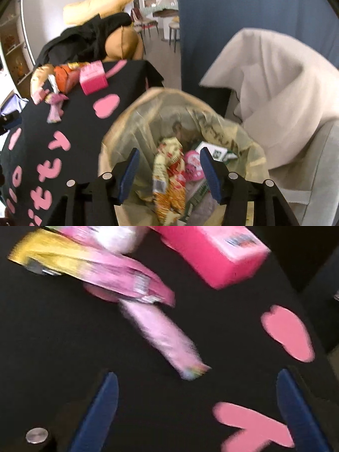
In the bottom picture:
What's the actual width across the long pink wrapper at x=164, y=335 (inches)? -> 0.9
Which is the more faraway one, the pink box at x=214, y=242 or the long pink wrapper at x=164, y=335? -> pink box
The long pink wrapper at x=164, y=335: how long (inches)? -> 3.0
